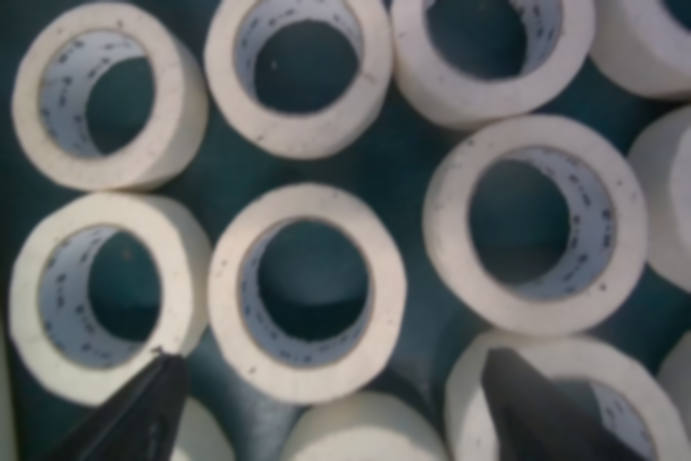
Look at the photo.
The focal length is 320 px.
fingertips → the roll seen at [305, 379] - 106 mm
